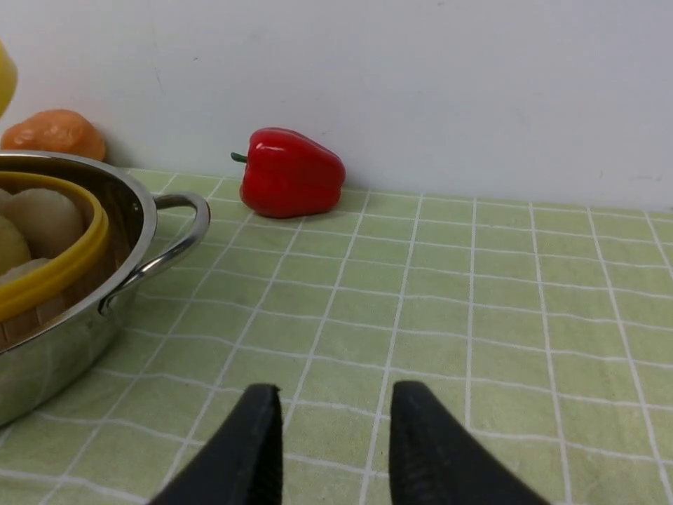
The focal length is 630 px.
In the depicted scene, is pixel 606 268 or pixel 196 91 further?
pixel 196 91

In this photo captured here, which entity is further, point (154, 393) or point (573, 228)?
point (573, 228)

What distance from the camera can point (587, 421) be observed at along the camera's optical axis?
0.355 meters

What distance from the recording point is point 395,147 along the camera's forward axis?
0.587 meters

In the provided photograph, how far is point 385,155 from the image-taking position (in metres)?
0.592

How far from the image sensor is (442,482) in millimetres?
82

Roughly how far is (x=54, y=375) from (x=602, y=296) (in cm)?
36.4

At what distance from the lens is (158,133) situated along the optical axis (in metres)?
0.623

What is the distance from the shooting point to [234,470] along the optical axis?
3.27 inches

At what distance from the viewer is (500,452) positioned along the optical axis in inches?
13.20

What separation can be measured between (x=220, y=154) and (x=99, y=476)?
37.1 centimetres

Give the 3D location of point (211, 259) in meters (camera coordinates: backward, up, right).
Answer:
(-0.497, -0.006, -0.098)

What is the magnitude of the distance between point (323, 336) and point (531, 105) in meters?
0.278

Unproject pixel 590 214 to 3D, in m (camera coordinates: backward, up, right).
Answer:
(-0.569, 0.033, 0.223)

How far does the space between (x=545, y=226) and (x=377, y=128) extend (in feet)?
0.556

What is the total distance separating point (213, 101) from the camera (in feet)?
1.948

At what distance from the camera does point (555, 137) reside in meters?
0.555

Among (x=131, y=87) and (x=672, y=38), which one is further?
(x=131, y=87)

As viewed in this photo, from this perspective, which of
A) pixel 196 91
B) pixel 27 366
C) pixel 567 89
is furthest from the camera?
pixel 196 91

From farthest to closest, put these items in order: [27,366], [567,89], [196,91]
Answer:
1. [196,91]
2. [567,89]
3. [27,366]

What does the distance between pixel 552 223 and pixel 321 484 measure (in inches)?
13.21

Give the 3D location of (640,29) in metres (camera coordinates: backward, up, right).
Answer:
(-0.495, 0.169, 0.230)

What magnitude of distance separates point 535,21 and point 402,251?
0.206m
